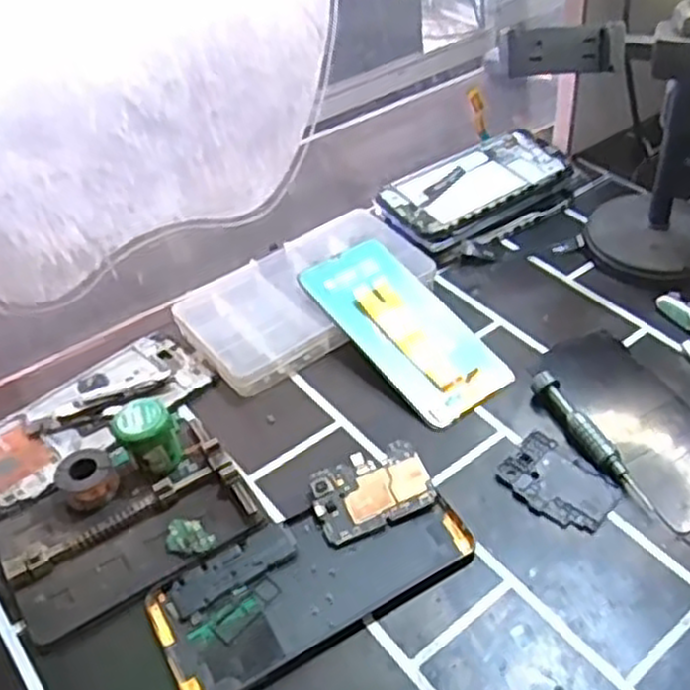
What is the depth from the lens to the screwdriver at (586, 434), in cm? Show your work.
Opposite edges: (534, 376), (655, 517)
Real size across the view ~ 11.2 cm
Size in pixels = sqrt((655 - 534)**2 + (517 - 376)**2) = 186 px
Focal length ~ 780 px
Depth = focal length * real size / size in pixels = 780 * 11.2 / 186 = 47.0 cm
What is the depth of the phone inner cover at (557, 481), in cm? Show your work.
Opposite edges: (508, 455), (602, 524)
Real size across the view ~ 6.8 cm
Size in pixels = sqrt((602 - 508)**2 + (524 - 455)**2) = 117 px
Depth = focal length * real size / size in pixels = 780 * 6.8 / 117 = 45.3 cm
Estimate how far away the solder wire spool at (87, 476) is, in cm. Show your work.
Opposite edges: (54, 480), (119, 480)
Real size across the view ~ 3.8 cm
Size in pixels = 119 - 54 = 65 px
Depth = focal length * real size / size in pixels = 780 * 3.8 / 65 = 45.6 cm
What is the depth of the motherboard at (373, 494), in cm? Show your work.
Opposite edges: (314, 515), (424, 465)
Real size across the view ~ 7.0 cm
Size in pixels = sqrt((424 - 314)**2 + (515 - 465)**2) = 121 px
Depth = focal length * real size / size in pixels = 780 * 7.0 / 121 = 45.1 cm
